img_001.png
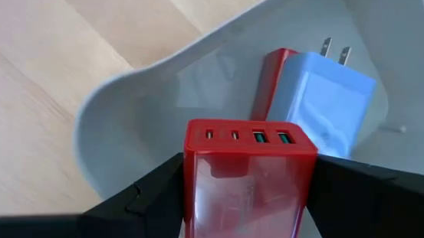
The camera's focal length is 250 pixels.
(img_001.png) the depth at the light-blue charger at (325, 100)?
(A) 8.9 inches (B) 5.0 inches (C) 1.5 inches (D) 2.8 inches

(B) 5.0 inches

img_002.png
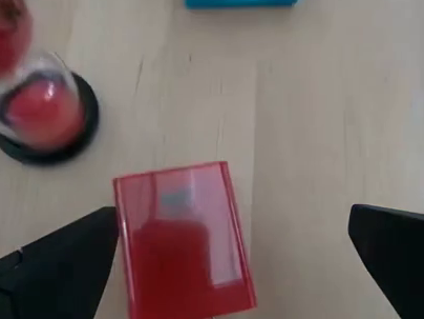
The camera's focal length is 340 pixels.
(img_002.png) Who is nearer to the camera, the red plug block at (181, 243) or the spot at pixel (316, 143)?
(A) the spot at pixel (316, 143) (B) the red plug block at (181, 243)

(B) the red plug block at (181, 243)

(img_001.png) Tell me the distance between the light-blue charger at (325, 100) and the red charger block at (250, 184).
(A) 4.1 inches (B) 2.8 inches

(B) 2.8 inches

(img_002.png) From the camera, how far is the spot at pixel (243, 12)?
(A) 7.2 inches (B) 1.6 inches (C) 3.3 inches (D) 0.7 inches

(A) 7.2 inches

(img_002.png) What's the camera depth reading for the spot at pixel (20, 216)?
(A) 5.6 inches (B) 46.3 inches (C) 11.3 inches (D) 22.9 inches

(A) 5.6 inches

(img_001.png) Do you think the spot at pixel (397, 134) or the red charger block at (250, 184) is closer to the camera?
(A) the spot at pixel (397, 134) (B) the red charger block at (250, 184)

(B) the red charger block at (250, 184)

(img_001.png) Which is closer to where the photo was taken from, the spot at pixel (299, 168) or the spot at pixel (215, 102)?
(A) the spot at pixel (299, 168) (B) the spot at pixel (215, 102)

(A) the spot at pixel (299, 168)

